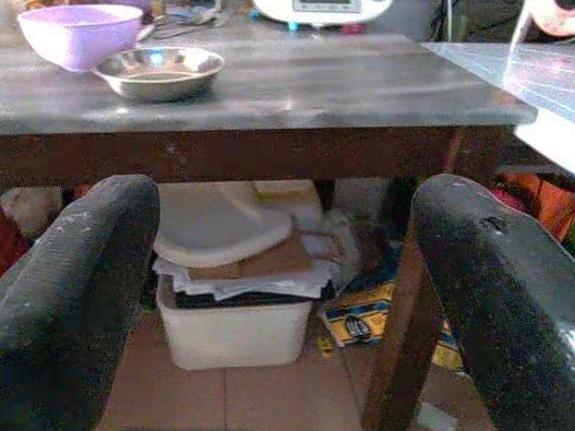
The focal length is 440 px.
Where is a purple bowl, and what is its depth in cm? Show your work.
Pixel: (73, 37)
Endpoints: (25, 38), (135, 38)
Size in the image = 135 − 25 = 110 px
Actual size ≈ 12.6 cm
Depth = focal length × actual size ÷ size in the image = 440 × 12.6 ÷ 110 = 50.4 cm
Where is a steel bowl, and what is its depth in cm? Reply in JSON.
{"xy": [148, 71], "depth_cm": 51.2}
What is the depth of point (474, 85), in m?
0.529
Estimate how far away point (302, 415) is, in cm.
90.5
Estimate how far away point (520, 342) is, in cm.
6.2
